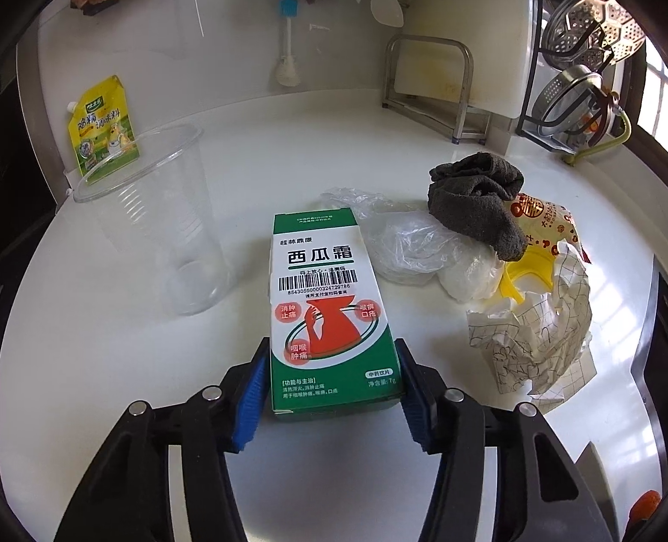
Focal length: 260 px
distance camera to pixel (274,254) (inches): 5.3
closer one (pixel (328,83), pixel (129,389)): pixel (129,389)
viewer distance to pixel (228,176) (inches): 10.0
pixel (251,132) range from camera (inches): 13.9
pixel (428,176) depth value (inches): 10.1
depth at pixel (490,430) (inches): 2.4
